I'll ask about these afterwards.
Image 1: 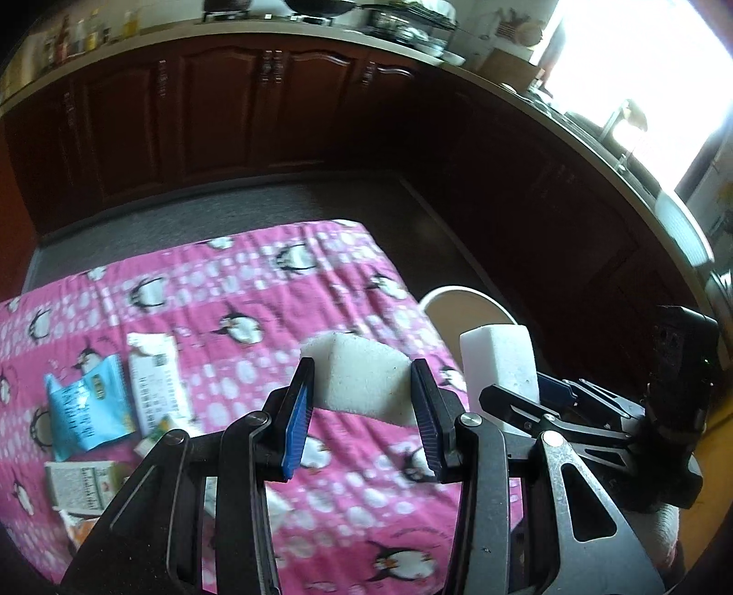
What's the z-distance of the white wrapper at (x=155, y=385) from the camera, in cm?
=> Looks like 19.4 cm.
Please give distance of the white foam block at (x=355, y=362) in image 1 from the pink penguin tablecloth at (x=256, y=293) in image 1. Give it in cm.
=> Somewhere around 22.6 cm.
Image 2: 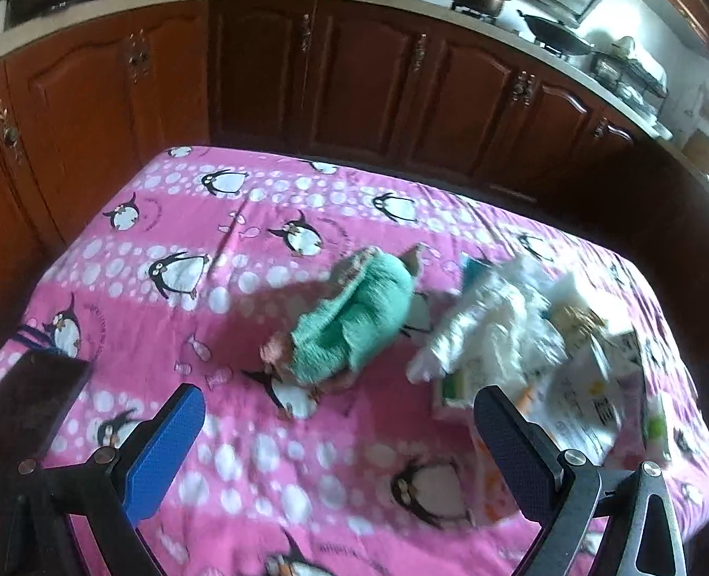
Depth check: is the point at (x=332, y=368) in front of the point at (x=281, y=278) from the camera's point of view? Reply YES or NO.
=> YES
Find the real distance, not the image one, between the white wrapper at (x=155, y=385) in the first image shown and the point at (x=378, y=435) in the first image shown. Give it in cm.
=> I get 21.5 cm.
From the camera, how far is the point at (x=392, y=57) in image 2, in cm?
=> Around 92.0 cm.
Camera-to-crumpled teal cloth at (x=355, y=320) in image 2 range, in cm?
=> About 20.6 cm from the camera.
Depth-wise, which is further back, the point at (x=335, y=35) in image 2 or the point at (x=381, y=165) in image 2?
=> Farther: the point at (x=381, y=165) in image 2
